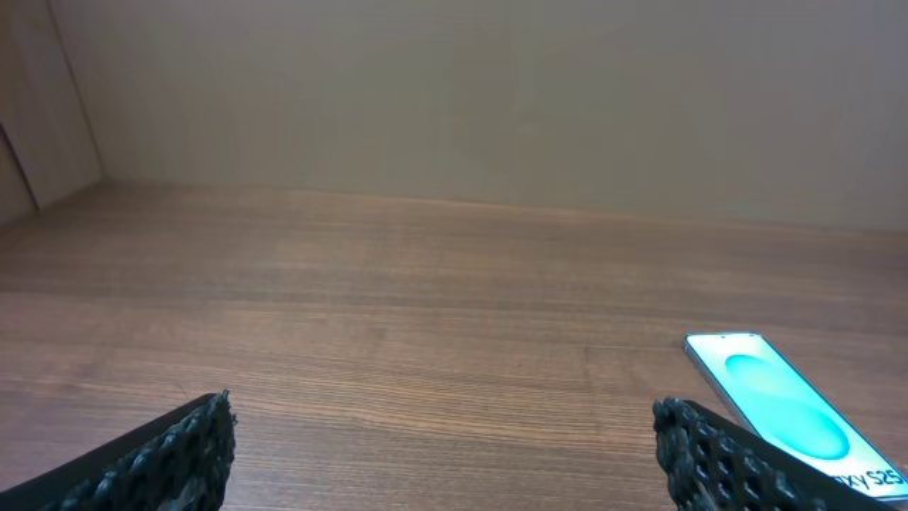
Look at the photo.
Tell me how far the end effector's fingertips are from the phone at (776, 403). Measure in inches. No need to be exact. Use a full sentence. Distance from the claw tips to the phone at (776, 403) is estimated at 13 inches.
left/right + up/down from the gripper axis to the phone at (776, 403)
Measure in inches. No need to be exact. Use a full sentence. Aligning the claw with the phone at (776, 403) in the gripper's frame takes 9 inches to the right and 6 inches down.
